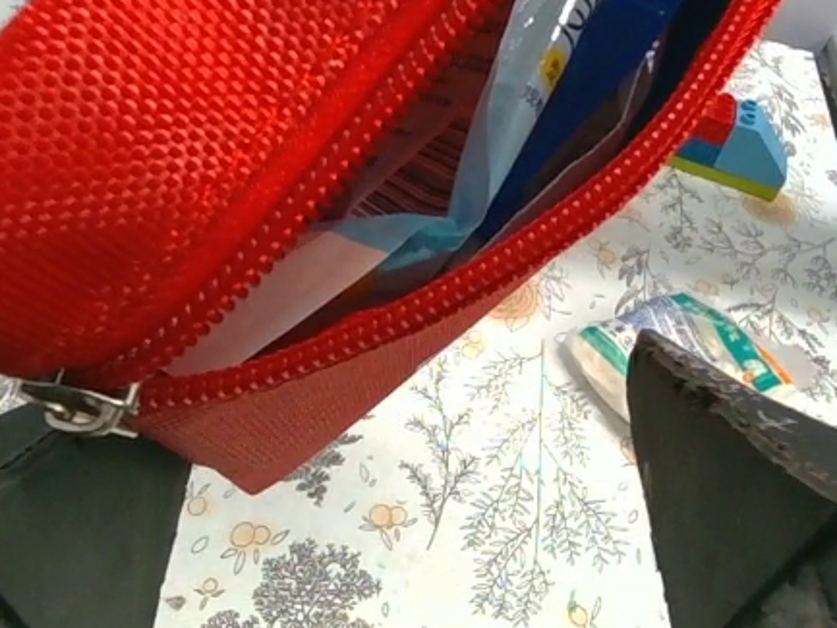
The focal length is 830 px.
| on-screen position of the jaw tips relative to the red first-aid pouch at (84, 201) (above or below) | Below. |
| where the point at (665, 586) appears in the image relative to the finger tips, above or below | Below. |
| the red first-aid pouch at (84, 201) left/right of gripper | Left. |
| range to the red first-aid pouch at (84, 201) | 8 centimeters. |
